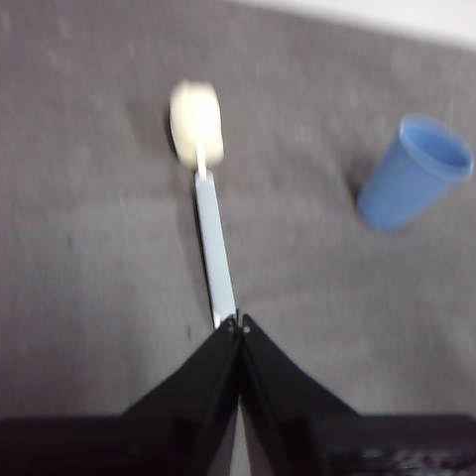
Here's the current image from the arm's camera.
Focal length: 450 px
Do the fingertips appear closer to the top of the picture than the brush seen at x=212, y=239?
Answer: No.
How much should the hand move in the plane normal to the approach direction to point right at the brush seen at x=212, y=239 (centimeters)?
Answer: Move the gripper 2.3 cm left and 6.7 cm down.
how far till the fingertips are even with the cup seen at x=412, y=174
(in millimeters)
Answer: 323 mm in the pointing direction.
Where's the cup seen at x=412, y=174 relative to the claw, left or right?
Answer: For the cup seen at x=412, y=174, it's right.
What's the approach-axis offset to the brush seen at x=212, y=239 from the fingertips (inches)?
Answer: About 10.0 in.
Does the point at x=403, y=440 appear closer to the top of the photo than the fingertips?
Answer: No.
